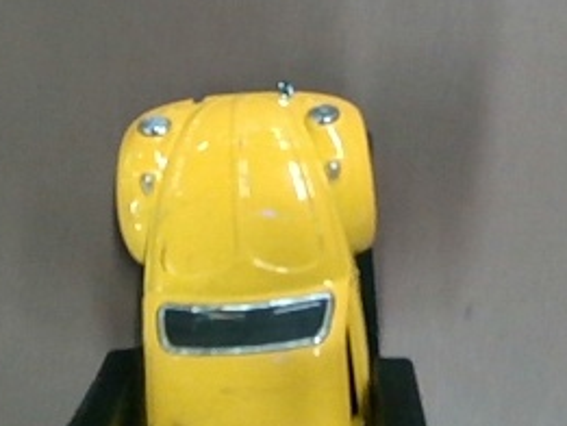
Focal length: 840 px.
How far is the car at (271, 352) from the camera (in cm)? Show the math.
Physical span ≈ 3.8 cm
Edge pixels: (144, 365), (373, 343)
Apparent span = √((373 - 144)² + (365 - 343)²) = 230 px
Distance = focal length × physical span / apparent span = 840 × 3.8 / 230 = 13.9 cm
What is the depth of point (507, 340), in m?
0.176
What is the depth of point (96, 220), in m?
0.171
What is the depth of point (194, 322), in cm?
13.2
